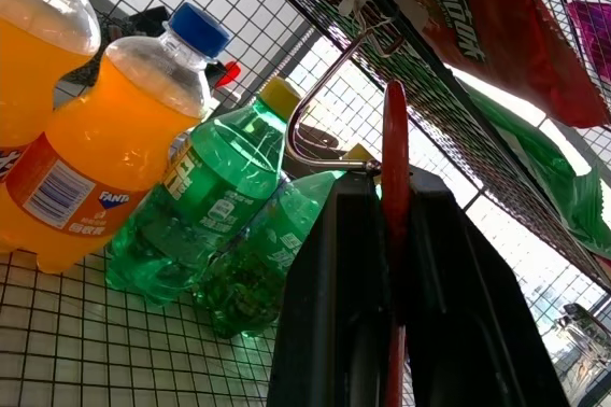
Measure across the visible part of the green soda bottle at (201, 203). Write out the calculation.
True size ≈ 15.4 cm
Edge pixels: (137, 291), (289, 85)
Apparent size = √((289 - 137)² + (291 - 85)²) = 256 px
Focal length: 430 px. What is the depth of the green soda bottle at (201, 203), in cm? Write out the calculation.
Depth = focal length · true size / apparent size = 430 · 15.4 / 256 = 25.9 cm
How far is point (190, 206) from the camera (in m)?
0.243
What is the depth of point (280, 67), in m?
0.777
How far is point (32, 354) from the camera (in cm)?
18.6
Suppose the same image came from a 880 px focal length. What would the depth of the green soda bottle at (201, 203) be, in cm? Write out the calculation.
Depth = focal length · true size / apparent size = 880 · 15.4 / 256 = 52.9 cm
